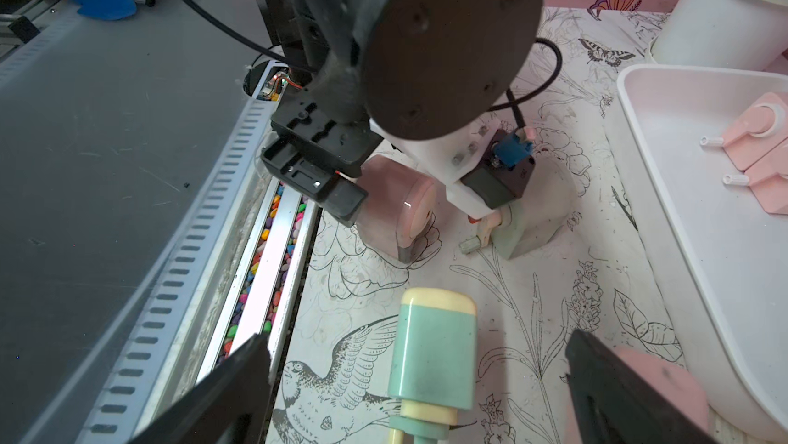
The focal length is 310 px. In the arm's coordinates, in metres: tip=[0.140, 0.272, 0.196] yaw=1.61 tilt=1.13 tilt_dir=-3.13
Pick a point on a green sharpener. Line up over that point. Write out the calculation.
Green sharpener: at (435, 354)
Going straight down, the gripper lands at: (410, 392)
Offset right in the image: about 0.015 m
Offset up in the image: about 0.018 m
Image right, in the arm's axes = (cos(yaw), sin(yaw)) = (cos(1.61), sin(1.61)) = (-0.039, 0.999)
Image up, in the arm's axes = (-sin(yaw), cos(yaw)) = (-0.999, -0.039)
Move = offset right * image right + offset up * image up = 0.015 * (-0.039, 0.999) + 0.018 * (-0.999, -0.039) = (-0.019, 0.014) m
New position = tip + move = (0.140, 0.272) + (-0.019, 0.014) = (0.121, 0.286) m
Distance to move = sqrt((-0.019)^2 + 0.014^2) = 0.024 m
Lined up already (within 0.02 m)? 0.024 >= 0.02, so no
